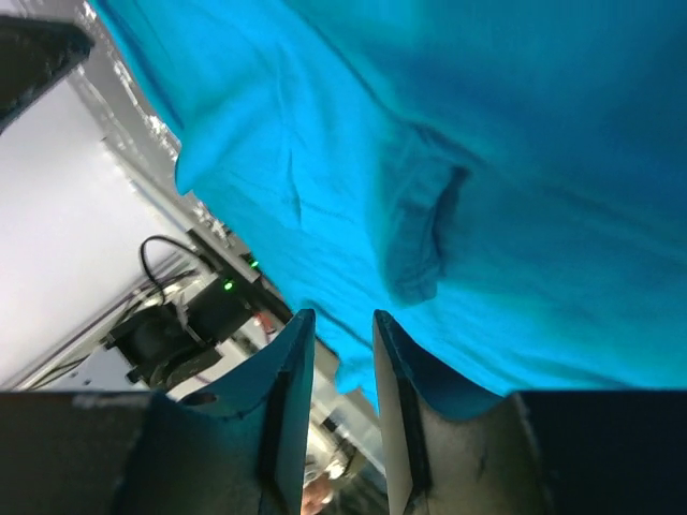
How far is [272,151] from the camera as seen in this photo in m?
0.18

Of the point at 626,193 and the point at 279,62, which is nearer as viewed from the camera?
the point at 626,193

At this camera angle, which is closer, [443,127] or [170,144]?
[443,127]

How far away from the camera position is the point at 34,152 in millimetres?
536

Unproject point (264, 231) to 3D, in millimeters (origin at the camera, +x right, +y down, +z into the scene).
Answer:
(-55, -21, 280)

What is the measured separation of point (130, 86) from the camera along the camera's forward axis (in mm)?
290

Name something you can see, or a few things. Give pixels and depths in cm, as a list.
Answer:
- cloth [515,161]: 9.3 cm

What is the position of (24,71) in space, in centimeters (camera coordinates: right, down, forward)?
(-12.5, -7.4, 16.1)

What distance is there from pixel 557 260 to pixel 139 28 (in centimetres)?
21.4

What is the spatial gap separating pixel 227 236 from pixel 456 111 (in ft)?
1.11

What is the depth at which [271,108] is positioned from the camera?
15.0 centimetres

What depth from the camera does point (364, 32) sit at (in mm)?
94

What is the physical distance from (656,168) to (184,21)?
16.3cm

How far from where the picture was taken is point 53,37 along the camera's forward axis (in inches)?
6.33

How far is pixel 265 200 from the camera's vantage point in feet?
0.76

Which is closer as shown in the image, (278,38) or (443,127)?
(443,127)

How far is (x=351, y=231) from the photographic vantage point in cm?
18.0

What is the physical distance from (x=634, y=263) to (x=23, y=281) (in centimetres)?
77.8
